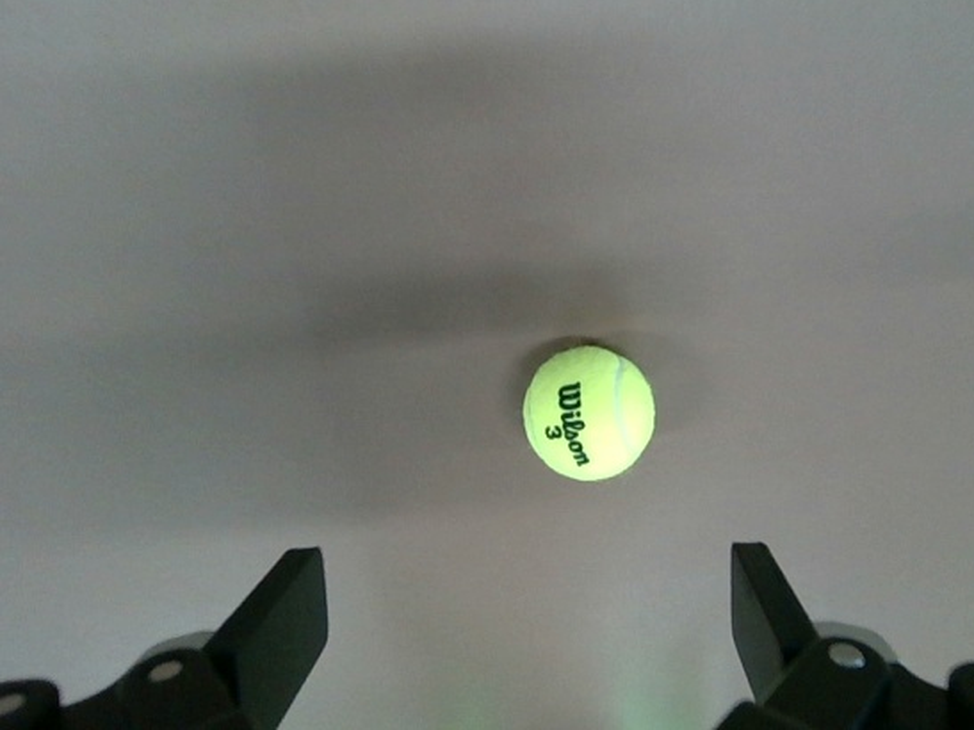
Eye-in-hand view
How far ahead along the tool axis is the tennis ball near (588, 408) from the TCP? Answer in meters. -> The tennis ball near (588, 408) is 0.162 m ahead.
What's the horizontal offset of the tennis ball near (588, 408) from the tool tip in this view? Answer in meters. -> 0.019 m right or so.
